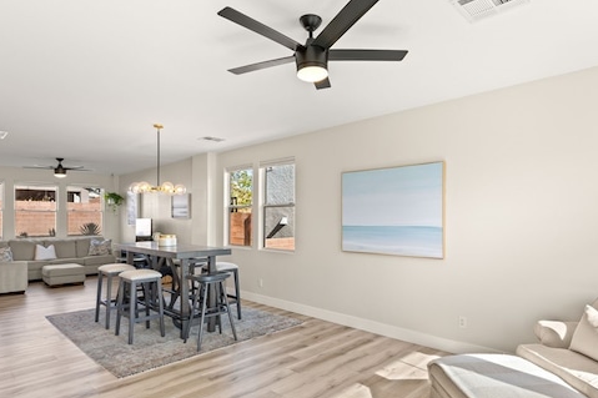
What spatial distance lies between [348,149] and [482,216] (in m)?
1.86

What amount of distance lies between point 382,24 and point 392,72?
0.82 m

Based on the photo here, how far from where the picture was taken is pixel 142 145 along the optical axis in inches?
245

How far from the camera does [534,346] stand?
8.09 ft

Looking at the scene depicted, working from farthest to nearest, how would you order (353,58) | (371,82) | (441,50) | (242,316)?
(242,316)
(371,82)
(441,50)
(353,58)

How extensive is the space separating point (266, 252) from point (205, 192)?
188cm

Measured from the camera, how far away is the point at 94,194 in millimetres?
10212

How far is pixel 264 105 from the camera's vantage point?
13.5 feet

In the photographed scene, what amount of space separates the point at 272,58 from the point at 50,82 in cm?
209

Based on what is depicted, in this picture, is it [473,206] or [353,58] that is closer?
[353,58]

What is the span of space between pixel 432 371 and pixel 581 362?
2.96 feet

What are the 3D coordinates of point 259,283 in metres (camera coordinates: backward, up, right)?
(-5.89, -1.37, -0.62)

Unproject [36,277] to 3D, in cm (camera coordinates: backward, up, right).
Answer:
(-818, -170, -556)

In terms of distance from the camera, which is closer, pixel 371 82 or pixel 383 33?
pixel 383 33

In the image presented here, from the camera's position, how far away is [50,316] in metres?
5.23

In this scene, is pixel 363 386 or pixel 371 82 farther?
pixel 371 82

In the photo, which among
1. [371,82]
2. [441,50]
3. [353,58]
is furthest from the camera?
[371,82]

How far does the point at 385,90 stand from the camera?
11.6 feet

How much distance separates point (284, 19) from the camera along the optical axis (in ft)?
7.76

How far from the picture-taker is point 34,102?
4.10 m

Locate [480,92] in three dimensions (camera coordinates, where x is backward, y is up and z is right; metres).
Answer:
(-3.48, 1.01, 1.74)

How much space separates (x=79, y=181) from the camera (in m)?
9.88

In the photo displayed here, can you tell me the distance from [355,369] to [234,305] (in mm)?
2838
